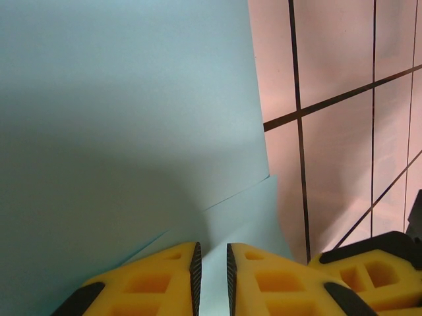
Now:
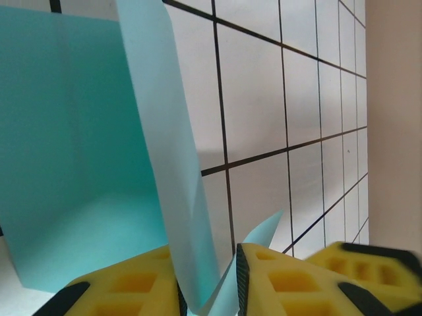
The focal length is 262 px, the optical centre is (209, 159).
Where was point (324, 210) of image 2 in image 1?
[407, 161]
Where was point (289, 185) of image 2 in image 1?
[372, 134]
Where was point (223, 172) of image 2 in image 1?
[295, 122]
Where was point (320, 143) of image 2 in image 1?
[412, 74]
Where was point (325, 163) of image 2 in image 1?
[414, 102]
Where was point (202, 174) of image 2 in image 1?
[266, 129]
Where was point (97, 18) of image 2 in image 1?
out of view
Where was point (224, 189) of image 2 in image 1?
[295, 146]
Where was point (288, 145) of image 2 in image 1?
[374, 80]
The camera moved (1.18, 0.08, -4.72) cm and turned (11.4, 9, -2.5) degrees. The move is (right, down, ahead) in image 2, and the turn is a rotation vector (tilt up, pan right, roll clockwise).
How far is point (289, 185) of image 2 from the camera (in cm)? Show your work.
Match in image 1: (372, 134)
Lens distortion: small
With the camera's turn undone = (372, 134) rotated by (-11.4, -9, 2.5) degrees = (320, 192)
Shift in x = 320 - 289 = 31 px
Pixels from centre = 320 - 209 = 111 px
Depth = (focal length * move right - pixels from centre * move ahead) / shift = (262 * 1.18 - 111 * (-4.72)) / 31 = (309.16 - (-523.92)) / 31 = 833.08 / 31 = 26.9 cm
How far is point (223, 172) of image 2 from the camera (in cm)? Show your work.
Match in image 1: (295, 122)
Lens distortion: small
With the camera's turn undone = (295, 122) rotated by (-11.4, -9, 2.5) degrees = (251, 178)
Shift in x = 251 - 223 = 28 px
Pixels from centre = 251 - 209 = 42 px
Depth = (focal length * move right - pixels from centre * move ahead) / shift = (262 * 1.18 - 42 * (-4.72)) / 28 = (309.16 - (-198.24)) / 28 = 507.4 / 28 = 18.1 cm
